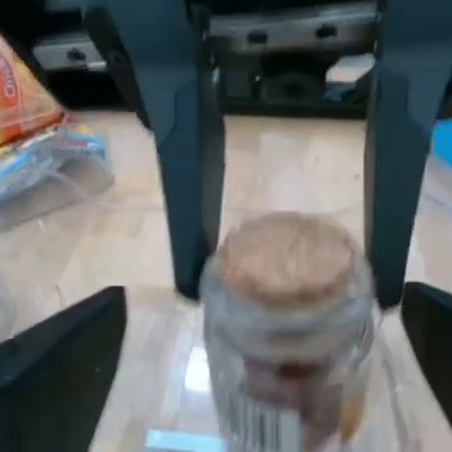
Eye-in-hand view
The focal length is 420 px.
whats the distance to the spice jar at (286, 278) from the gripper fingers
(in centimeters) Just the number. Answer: 3.0
